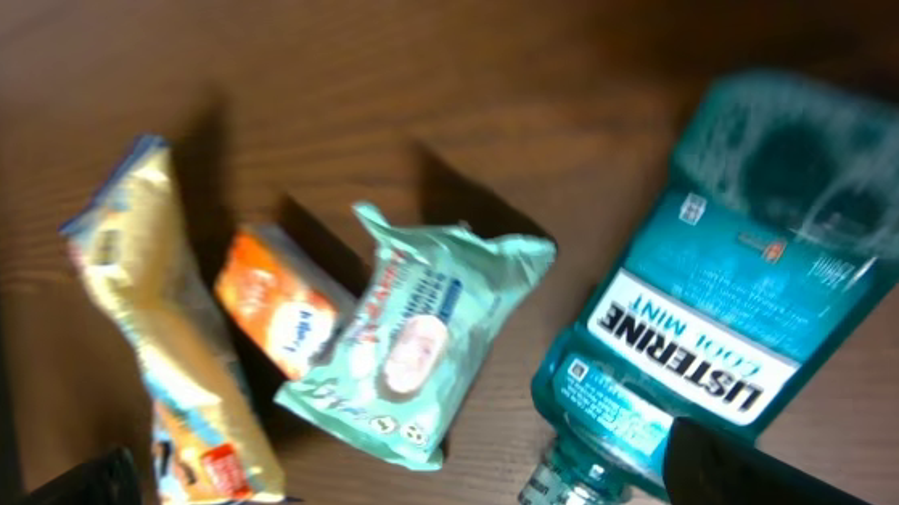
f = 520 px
Would a small leftward shift of the gripper, as seen by the wrist camera, take it toward or away from the snack packet at column 285, row 299?
toward
Right or left: which direction should I push the snack packet at column 285, row 299 to widen its gap from the photo's centre line?
left
Between the green wipes packet at column 381, row 391 and the teal mouthwash bottle at column 756, row 267, which would min() with key set to pixel x return, the teal mouthwash bottle at column 756, row 267 or the green wipes packet at column 381, row 391?
the green wipes packet
Which sits closer to the frame's left border: the teal mouthwash bottle at column 756, row 267 or the green wipes packet at column 381, row 391?
the green wipes packet
